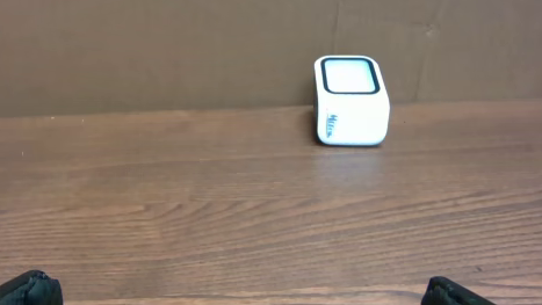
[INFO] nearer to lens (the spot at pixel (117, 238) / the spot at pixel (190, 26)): the spot at pixel (117, 238)
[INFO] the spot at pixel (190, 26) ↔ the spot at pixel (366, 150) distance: 0.32m
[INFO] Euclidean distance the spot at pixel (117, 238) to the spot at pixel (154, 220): 0.04m
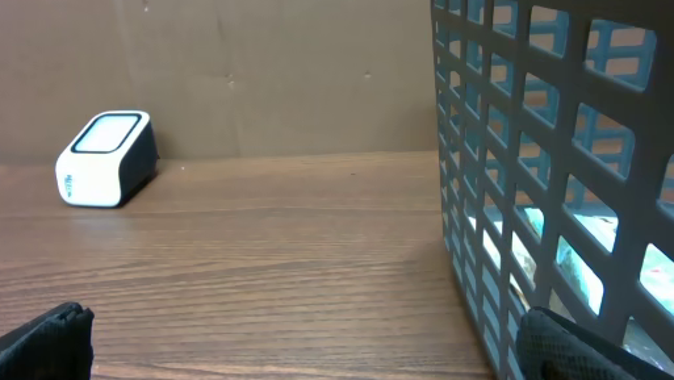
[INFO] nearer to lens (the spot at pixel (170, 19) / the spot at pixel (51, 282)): the spot at pixel (51, 282)
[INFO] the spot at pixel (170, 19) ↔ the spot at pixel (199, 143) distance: 0.18m
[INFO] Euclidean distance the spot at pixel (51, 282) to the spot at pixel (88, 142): 0.20m
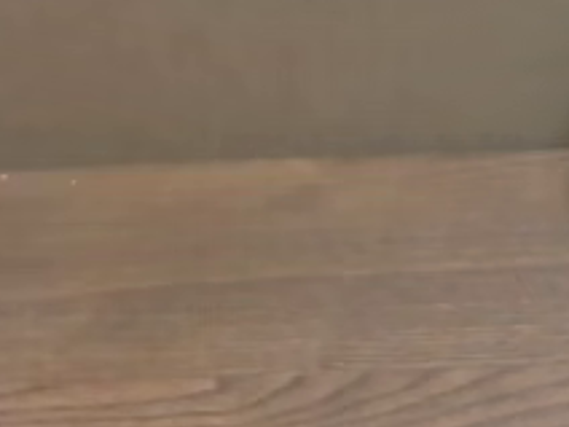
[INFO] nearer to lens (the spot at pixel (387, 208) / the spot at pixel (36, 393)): the spot at pixel (36, 393)
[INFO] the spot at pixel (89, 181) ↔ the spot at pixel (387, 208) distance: 0.22m
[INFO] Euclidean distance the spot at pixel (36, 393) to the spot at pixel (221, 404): 0.09m
